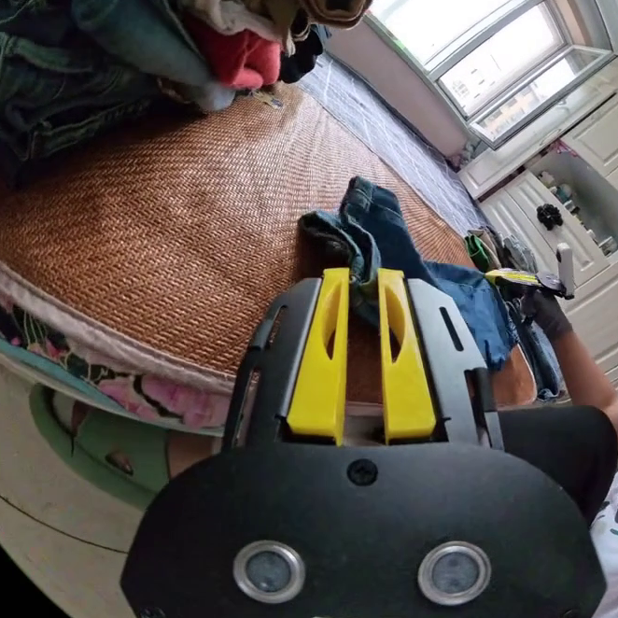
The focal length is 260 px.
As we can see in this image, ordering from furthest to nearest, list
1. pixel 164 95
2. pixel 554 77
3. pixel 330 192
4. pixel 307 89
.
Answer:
pixel 554 77, pixel 307 89, pixel 330 192, pixel 164 95

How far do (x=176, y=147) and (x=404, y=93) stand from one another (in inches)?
191.00

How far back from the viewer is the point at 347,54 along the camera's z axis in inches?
113.64

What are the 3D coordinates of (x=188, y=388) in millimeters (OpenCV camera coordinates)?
(-171, 113, 350)

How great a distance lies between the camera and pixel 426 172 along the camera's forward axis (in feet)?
8.216

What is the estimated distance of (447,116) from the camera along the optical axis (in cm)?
359.6

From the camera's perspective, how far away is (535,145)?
2.640 meters

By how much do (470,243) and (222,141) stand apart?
6.751 feet

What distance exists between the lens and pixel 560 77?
2.033 m

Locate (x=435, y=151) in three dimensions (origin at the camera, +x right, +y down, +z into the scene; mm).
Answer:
(2335, -2996, 4020)

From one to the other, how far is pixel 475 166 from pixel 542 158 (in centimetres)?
132.0

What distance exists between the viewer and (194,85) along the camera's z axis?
1.039ft

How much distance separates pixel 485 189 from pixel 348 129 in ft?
11.978

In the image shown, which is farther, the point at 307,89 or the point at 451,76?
the point at 451,76

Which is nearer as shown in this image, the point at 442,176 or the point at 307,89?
the point at 307,89

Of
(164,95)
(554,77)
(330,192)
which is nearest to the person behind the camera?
(164,95)

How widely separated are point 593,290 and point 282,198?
374.2cm

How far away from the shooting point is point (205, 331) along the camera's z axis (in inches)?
14.26

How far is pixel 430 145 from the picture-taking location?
4.046 meters

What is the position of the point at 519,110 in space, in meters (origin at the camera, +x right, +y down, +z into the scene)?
(3.767, -3.643, 2.863)

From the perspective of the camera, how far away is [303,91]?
111.0 cm

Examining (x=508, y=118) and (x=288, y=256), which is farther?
(x=508, y=118)

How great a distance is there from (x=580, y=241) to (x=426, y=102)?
3.556 meters
